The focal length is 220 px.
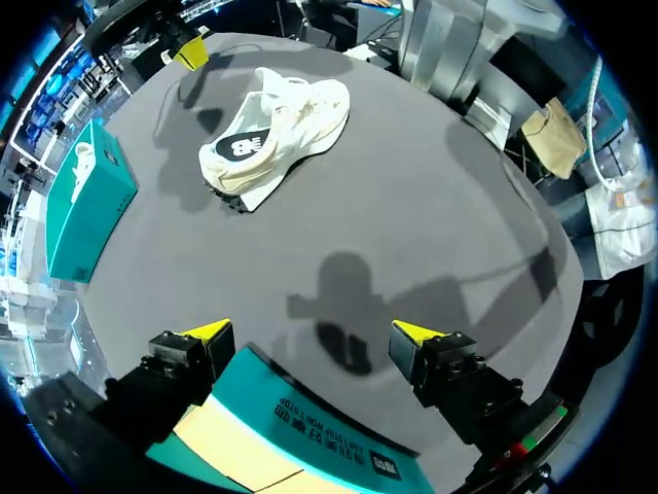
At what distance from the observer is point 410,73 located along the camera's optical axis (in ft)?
1.827

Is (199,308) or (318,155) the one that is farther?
(318,155)

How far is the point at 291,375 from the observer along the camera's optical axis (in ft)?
0.875

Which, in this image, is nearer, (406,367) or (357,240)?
(406,367)

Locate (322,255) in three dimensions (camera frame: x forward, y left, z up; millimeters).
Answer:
(301, 0, -13)

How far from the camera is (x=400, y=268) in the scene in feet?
0.960

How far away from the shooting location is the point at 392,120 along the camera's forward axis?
347 mm

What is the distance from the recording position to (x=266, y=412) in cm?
16.8

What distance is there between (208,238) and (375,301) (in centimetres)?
27.1

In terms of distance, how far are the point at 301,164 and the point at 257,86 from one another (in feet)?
0.878

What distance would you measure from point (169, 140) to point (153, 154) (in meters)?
0.051

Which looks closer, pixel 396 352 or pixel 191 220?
pixel 396 352

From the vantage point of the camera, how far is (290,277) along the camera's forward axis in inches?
11.67

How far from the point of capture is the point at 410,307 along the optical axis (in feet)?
0.921

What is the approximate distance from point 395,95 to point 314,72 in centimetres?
19.6

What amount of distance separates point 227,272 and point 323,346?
17.4 centimetres

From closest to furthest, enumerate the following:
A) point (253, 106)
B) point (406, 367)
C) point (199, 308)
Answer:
point (406, 367) → point (253, 106) → point (199, 308)

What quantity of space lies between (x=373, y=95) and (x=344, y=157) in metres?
0.188

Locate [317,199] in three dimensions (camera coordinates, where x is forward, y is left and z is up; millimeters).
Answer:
(319, 8, 70)

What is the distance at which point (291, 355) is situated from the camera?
27.4 centimetres

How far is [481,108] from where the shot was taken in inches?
24.60

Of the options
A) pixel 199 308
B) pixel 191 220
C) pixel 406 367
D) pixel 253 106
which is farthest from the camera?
pixel 191 220

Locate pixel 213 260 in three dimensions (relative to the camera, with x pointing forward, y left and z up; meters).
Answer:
(0.306, 0.168, -0.022)
